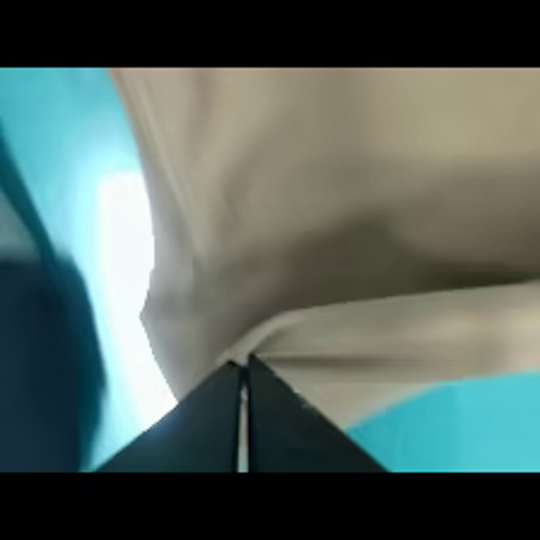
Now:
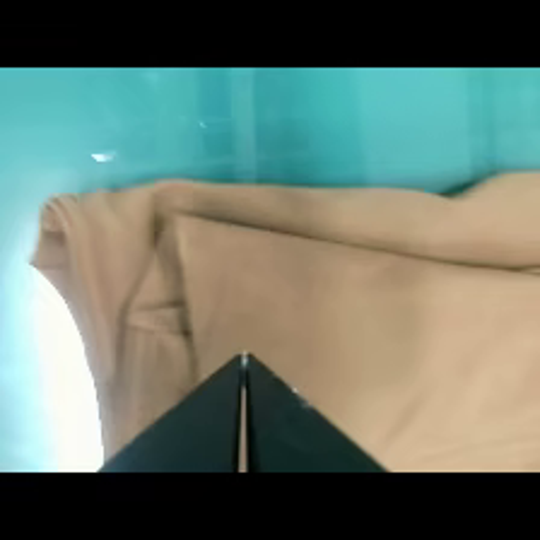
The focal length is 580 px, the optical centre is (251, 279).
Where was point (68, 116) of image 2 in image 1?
out of view
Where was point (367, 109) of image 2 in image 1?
out of view
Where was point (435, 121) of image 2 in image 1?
out of view
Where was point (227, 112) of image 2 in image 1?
out of view
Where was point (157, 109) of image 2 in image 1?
out of view
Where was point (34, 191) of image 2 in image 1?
out of view
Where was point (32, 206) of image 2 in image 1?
out of view
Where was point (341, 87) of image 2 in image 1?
out of view
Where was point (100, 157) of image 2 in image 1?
out of view
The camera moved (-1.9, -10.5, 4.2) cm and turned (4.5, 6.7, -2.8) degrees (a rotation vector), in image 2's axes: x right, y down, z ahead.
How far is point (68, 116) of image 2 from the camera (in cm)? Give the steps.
Same point in image 1: out of view, so can't triangulate
Depth ≈ 25.5 cm
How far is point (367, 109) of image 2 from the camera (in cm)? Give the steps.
Same point in image 1: out of view, so can't triangulate
Depth ≈ 27.8 cm
